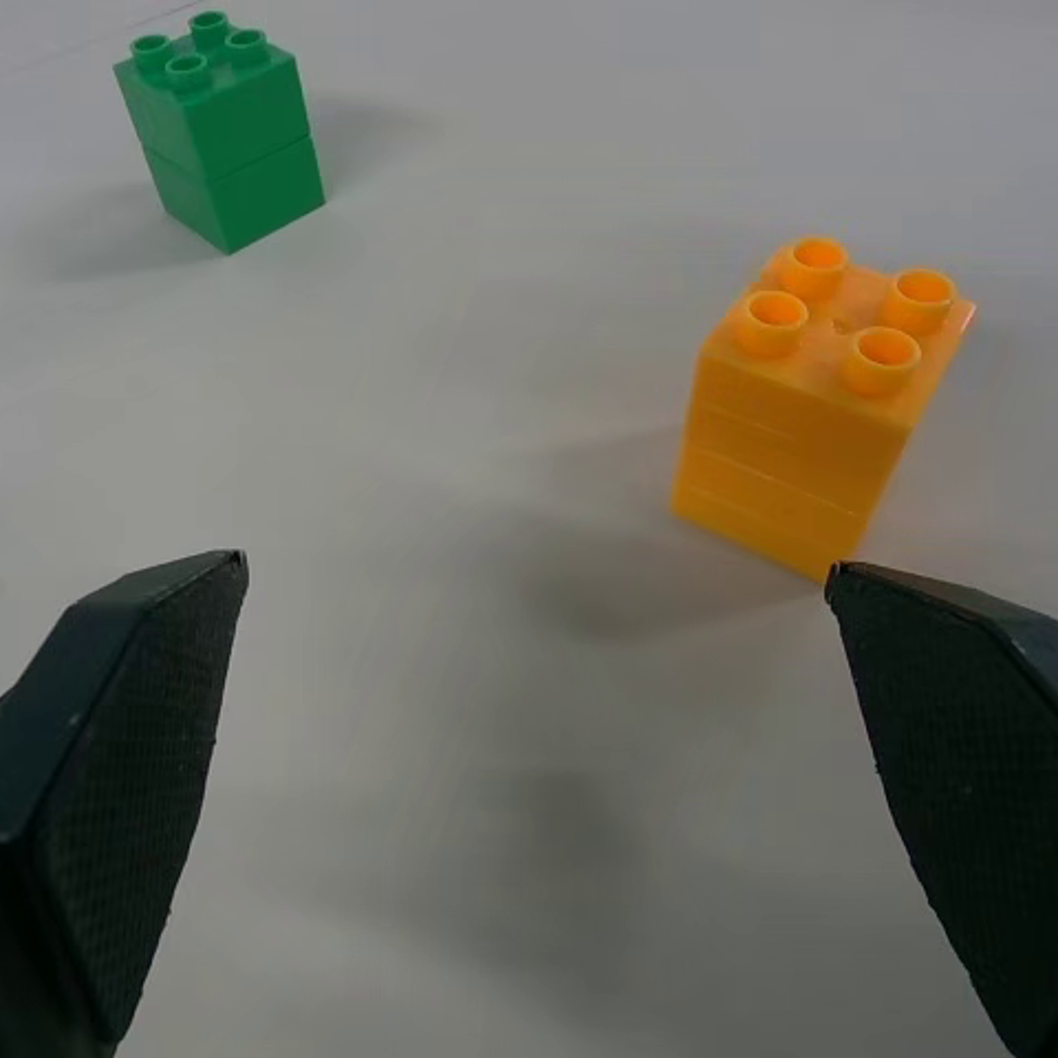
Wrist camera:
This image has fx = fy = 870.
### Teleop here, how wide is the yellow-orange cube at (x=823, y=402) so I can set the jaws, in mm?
About 34mm

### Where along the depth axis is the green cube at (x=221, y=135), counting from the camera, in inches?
About 8.4in

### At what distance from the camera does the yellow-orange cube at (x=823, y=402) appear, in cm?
About 13.4cm

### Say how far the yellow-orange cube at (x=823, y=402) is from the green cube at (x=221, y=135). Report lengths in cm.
About 16.1cm

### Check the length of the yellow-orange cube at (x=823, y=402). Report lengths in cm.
About 5.2cm

